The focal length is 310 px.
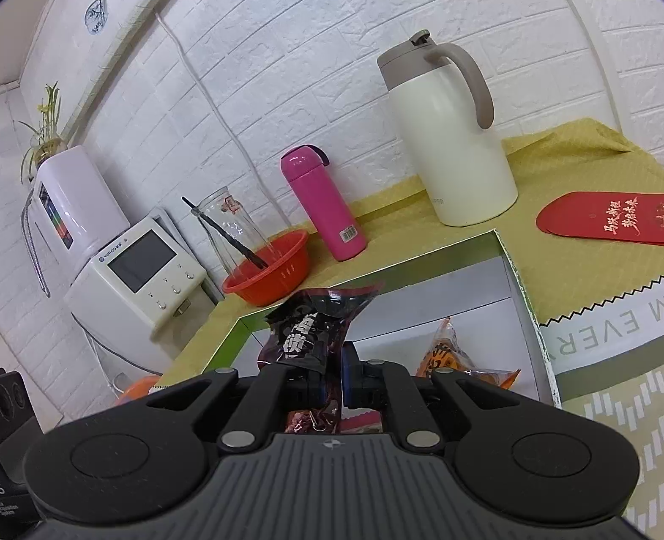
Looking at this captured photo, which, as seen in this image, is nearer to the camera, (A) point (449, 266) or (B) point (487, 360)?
(B) point (487, 360)

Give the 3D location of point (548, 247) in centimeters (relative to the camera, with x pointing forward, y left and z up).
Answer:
(26.4, -21.9, 2.3)

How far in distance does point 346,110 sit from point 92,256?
24.94 inches

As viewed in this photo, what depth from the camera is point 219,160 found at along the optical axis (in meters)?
0.595

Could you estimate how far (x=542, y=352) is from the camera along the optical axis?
4.48 inches

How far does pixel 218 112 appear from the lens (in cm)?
53.5

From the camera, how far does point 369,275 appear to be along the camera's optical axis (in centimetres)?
26.7

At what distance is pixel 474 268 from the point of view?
0.236 metres

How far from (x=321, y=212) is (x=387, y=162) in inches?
5.69

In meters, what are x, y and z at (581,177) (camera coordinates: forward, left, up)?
(0.319, -0.342, 0.127)

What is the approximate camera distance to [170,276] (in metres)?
0.667

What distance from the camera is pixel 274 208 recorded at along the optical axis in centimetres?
62.2

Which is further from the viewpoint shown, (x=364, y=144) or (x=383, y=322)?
(x=364, y=144)

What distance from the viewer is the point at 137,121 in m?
0.591

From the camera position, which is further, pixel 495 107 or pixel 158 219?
pixel 158 219

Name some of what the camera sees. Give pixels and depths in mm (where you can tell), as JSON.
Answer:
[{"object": "red envelope", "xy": [606, 217]}, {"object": "box", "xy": [518, 291]}, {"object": "orange snack packet", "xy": [454, 358], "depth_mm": 161}, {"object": "white appliance", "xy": [129, 274], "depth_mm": 592}]

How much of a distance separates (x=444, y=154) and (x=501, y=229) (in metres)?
0.118

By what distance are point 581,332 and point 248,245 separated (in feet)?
1.627
